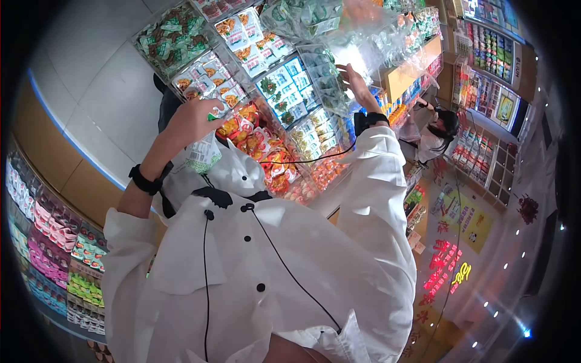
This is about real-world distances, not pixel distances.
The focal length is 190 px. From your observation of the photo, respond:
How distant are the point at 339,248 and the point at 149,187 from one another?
334 mm

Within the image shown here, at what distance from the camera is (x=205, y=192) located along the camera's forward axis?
0.31 meters

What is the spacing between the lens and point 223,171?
1.283 feet

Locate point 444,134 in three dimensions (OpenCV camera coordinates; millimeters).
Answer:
(1235, -369, 1042)

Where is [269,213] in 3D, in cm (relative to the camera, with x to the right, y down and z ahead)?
(-3.7, 6.3, 35.9)

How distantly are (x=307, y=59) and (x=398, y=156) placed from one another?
0.45 meters

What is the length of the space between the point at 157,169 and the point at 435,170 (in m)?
3.32

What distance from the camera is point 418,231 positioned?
226.2 centimetres

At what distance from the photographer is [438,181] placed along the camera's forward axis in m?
2.26

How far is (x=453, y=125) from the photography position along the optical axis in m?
0.93

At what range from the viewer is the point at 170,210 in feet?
1.07

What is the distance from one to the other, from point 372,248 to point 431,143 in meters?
1.49

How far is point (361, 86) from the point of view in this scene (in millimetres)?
431

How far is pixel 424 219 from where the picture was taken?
7.421 ft

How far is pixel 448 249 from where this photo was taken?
2684 mm

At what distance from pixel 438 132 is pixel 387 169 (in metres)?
1.32

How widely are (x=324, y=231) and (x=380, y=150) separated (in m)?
0.20

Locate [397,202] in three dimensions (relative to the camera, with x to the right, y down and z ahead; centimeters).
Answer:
(19.6, 3.9, 29.1)
